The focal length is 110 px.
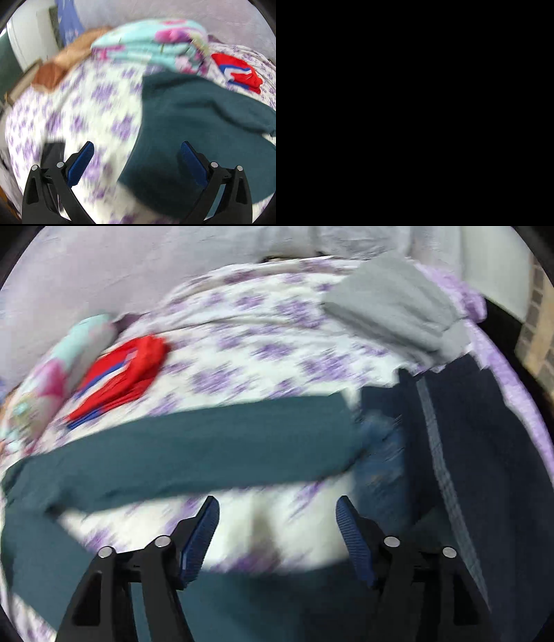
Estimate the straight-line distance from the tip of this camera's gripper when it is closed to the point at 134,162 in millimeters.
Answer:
37

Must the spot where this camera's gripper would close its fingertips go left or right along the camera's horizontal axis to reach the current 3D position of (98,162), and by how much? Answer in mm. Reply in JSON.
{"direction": "left", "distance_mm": 63}

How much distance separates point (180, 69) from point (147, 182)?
0.262m

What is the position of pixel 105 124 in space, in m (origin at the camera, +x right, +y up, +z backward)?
(-0.059, -0.021, -0.193)

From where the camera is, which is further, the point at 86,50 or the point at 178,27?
the point at 86,50

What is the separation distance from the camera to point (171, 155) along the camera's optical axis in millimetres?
137

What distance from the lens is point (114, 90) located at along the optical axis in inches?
9.69

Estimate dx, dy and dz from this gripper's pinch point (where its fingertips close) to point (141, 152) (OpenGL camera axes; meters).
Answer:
(0.006, -0.022, -0.016)

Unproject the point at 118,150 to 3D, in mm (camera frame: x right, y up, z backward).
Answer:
(-30, -60, -162)

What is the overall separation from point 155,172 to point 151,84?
0.155 m

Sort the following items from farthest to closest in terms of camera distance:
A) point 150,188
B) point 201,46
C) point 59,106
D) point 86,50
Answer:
point 86,50 > point 59,106 > point 201,46 > point 150,188

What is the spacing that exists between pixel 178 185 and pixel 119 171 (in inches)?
3.44

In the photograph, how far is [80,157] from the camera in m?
0.078

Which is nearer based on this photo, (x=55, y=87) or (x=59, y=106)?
(x=59, y=106)

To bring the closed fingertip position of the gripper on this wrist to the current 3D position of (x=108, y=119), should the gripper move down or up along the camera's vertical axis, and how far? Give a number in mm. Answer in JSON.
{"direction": "up", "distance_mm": 24}

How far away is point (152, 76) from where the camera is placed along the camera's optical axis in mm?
201

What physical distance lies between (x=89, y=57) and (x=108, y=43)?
135 millimetres

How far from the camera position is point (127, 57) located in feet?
1.038

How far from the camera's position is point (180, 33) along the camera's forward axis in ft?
0.646

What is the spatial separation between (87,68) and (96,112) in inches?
8.67

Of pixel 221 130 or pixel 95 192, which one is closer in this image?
pixel 95 192

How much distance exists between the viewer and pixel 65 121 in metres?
0.209

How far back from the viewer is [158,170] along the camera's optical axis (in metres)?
0.127

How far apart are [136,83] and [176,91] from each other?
0.327 feet

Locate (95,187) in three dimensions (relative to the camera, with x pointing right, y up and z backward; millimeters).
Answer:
(-63, -115, -125)

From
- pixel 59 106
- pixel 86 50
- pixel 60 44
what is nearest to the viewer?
pixel 59 106

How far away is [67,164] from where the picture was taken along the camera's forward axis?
6.4 centimetres
